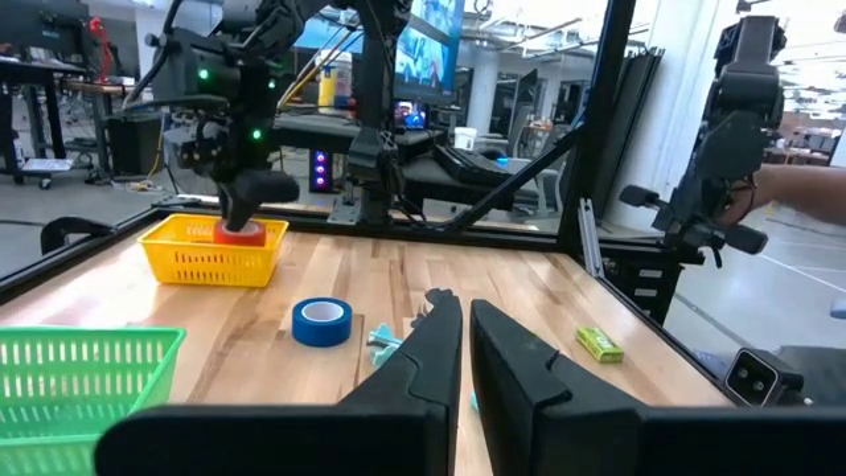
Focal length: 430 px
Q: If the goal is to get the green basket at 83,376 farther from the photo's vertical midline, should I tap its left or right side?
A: right
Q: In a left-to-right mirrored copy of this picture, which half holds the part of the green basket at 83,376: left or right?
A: right
